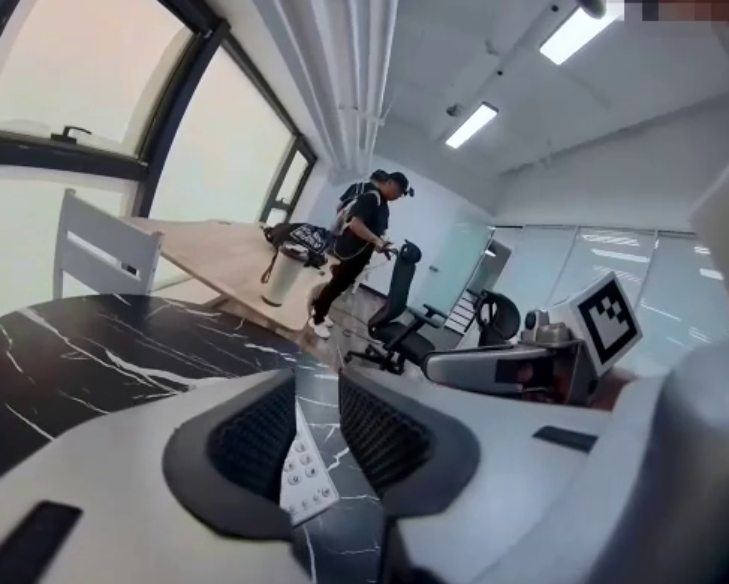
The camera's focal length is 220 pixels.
distance from camera to the spot at (279,312), in feet?
Answer: That's 2 ft.
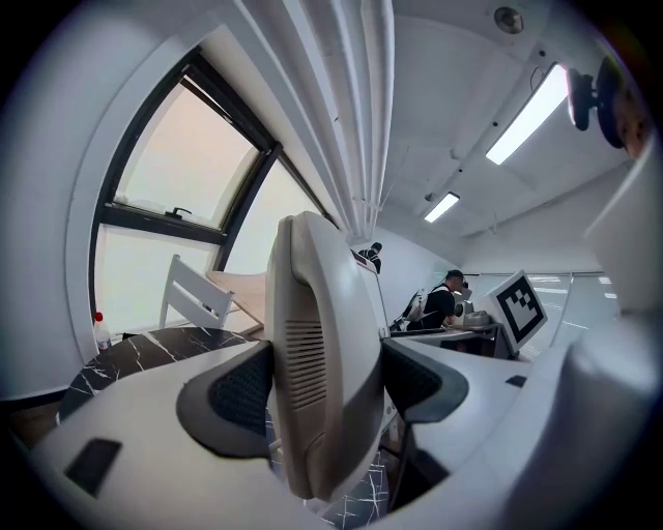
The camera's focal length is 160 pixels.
distance from camera to the spot at (445,201), in feet?
Answer: That's 7 ft.
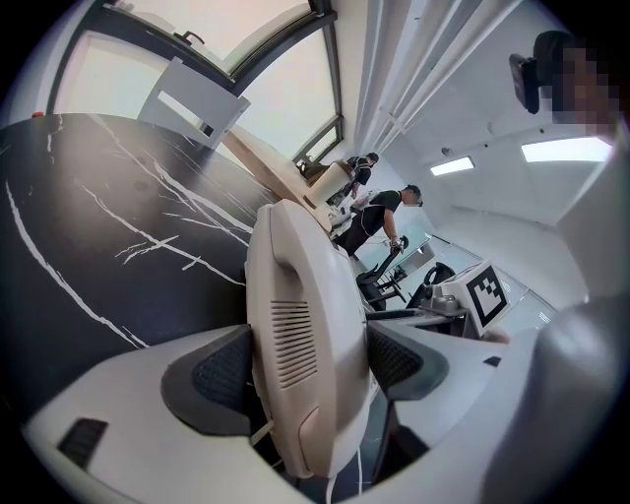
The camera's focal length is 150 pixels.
distance from camera to the spot at (283,137), in feet?
Answer: That's 5 ft.
